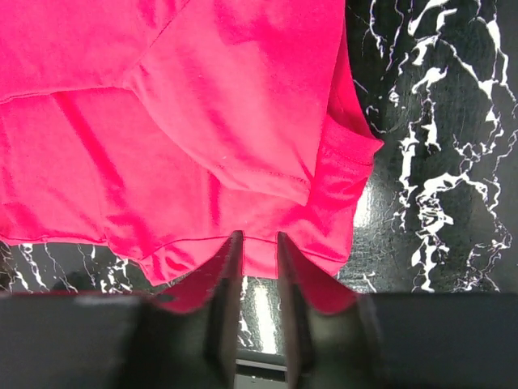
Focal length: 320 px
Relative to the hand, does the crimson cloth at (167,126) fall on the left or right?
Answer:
left
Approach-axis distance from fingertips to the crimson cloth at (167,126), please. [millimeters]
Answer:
127 millimeters
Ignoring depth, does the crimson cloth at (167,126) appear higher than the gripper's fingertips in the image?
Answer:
yes
